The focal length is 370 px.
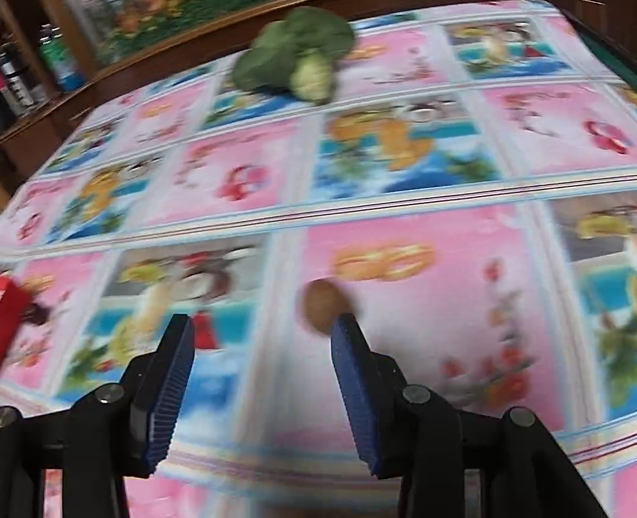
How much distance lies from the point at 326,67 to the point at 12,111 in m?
1.75

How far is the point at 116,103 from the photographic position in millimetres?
529

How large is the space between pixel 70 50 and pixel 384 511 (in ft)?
5.26

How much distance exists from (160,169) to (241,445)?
0.28 metres

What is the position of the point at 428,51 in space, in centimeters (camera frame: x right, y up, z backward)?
(12.9, 22.1, -34.8)

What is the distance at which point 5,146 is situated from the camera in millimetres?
1196

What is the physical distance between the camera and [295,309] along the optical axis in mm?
185

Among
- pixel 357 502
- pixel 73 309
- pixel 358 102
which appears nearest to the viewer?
pixel 357 502

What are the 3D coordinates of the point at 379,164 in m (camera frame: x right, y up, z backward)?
(0.043, 0.063, -0.245)

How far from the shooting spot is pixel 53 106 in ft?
3.64

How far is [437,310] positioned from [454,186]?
87 mm

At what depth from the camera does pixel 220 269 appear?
216 millimetres

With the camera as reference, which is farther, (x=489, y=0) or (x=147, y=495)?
(x=489, y=0)

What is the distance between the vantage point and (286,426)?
14.6cm

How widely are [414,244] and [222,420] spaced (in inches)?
5.08

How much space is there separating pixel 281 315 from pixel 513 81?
29.4 centimetres

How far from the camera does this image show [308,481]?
0.13m

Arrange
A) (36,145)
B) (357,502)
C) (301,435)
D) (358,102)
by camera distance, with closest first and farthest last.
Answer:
(357,502) → (301,435) → (358,102) → (36,145)

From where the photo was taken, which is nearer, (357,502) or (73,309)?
(357,502)

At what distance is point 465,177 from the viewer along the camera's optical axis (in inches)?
8.51

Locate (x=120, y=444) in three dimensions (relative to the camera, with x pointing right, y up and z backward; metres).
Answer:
(-0.040, -0.040, -0.063)

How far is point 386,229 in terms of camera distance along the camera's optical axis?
205 mm

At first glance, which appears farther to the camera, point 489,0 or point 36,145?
point 36,145
